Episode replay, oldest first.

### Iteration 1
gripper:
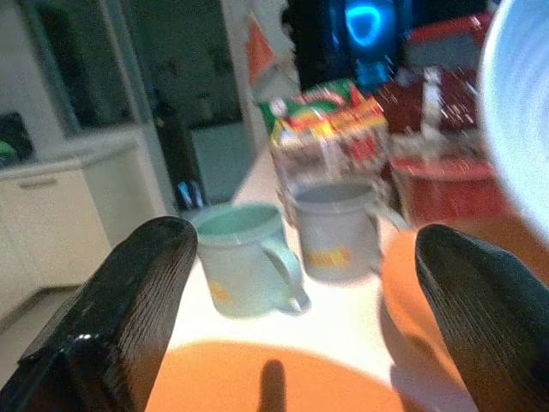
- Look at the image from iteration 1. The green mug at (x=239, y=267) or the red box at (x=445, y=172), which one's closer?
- The green mug

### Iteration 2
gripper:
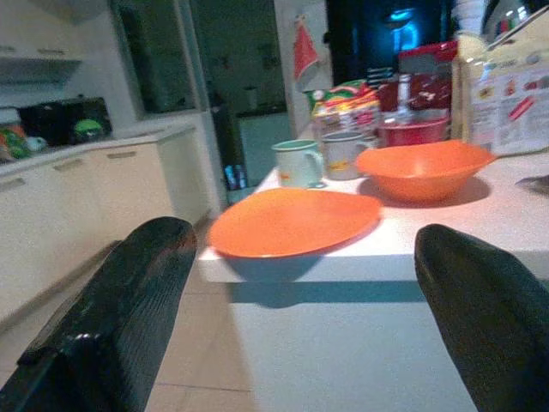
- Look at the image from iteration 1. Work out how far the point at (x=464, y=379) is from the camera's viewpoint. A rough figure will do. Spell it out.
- Seventy-nine millimetres
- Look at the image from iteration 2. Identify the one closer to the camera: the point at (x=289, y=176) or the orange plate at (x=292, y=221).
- The orange plate at (x=292, y=221)
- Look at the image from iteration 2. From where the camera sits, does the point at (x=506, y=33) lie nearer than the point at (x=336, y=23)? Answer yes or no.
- Yes
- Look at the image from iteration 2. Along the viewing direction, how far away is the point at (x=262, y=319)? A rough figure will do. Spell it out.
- Four hundred sixty-one millimetres
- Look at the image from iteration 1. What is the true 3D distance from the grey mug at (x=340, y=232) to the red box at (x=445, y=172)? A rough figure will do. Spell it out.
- One hundred eighteen millimetres
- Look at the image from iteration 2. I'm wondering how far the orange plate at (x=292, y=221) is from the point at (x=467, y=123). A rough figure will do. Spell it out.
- Four hundred one millimetres
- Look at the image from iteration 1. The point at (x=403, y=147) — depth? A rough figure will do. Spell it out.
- Four hundred twenty-seven millimetres
